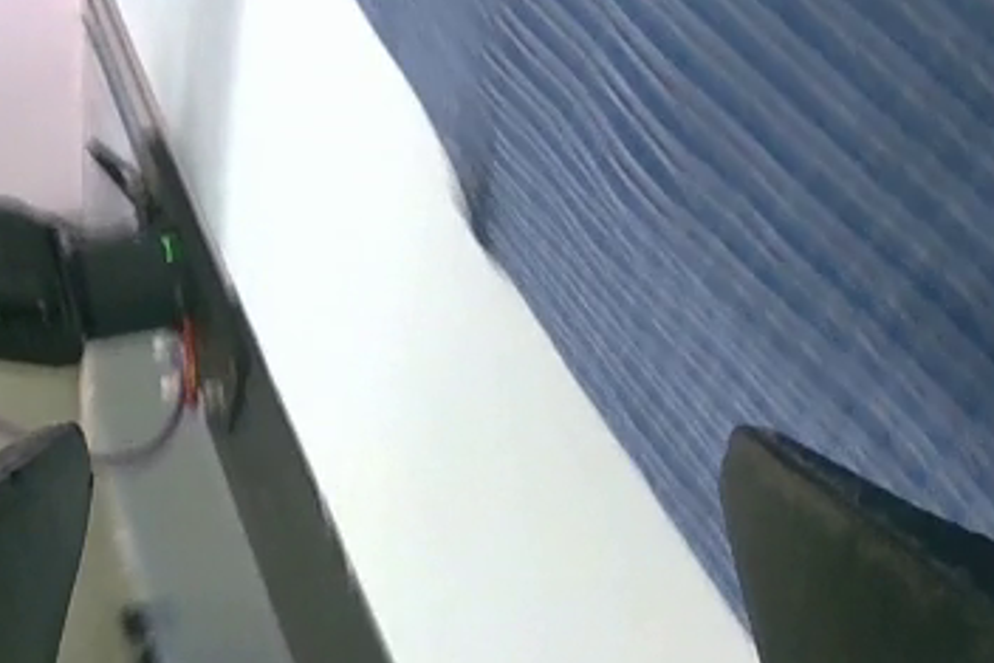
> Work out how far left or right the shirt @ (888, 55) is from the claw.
right: 3.0 in
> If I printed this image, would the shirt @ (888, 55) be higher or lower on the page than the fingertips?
higher
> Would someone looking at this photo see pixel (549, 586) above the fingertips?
no
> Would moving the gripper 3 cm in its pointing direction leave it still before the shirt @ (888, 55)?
yes
